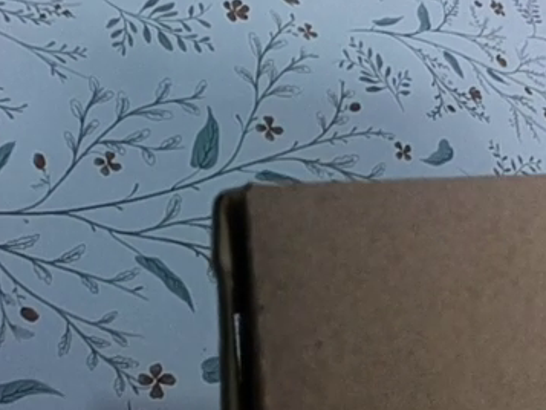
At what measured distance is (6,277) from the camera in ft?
0.678

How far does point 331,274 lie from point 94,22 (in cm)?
25.1

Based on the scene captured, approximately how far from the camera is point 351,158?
0.941 feet

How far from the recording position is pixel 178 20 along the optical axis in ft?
0.914

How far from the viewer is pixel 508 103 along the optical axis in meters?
0.351

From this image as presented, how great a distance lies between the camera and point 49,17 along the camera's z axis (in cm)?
25.2

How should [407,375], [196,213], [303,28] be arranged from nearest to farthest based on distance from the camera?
[407,375], [196,213], [303,28]

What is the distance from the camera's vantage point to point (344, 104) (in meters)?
0.297

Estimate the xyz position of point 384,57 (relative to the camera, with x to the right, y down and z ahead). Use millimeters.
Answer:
(72, -94, 321)

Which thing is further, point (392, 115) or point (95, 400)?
point (392, 115)

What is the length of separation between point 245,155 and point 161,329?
0.098m

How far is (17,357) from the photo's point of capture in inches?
7.80

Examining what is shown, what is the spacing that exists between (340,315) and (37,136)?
0.711 feet

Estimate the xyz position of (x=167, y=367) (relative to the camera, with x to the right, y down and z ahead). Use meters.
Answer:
(-0.046, 0.072, 0.219)

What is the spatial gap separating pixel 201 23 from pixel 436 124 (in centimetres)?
15.8

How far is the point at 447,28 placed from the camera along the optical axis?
35.4 centimetres

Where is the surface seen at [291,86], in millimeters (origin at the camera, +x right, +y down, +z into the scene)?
(11, -67, 289)

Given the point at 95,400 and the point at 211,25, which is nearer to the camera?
the point at 95,400

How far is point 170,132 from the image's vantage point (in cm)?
25.5

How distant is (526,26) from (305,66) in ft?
0.770

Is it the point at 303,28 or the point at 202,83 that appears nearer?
the point at 202,83

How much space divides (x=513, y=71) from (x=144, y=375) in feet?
1.102

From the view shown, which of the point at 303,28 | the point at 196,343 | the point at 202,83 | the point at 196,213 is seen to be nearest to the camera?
the point at 196,343
